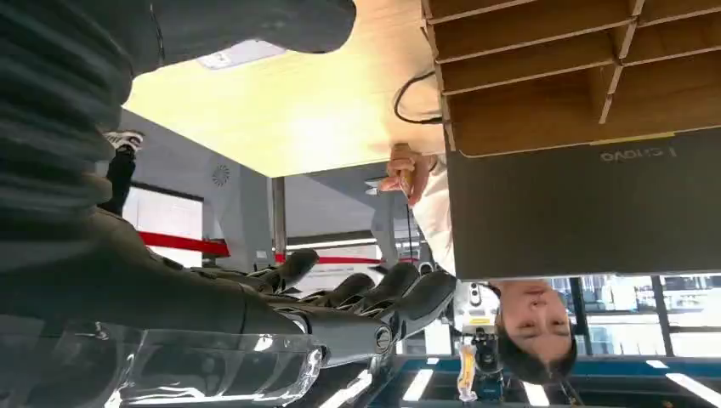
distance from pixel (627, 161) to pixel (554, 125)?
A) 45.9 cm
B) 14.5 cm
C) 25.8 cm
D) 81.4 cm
B) 14.5 cm

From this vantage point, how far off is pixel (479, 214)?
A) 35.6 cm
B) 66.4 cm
A) 35.6 cm

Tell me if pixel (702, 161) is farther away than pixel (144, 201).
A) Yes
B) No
B) No

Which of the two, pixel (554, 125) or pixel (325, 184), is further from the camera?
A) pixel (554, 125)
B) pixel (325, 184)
B) pixel (325, 184)

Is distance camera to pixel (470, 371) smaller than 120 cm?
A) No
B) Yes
A) No

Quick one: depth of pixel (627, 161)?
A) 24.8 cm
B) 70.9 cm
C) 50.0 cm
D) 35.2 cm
D) 35.2 cm

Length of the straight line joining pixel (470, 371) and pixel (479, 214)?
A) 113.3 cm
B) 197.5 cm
B) 197.5 cm

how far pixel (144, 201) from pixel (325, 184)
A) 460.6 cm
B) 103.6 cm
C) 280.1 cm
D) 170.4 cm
D) 170.4 cm

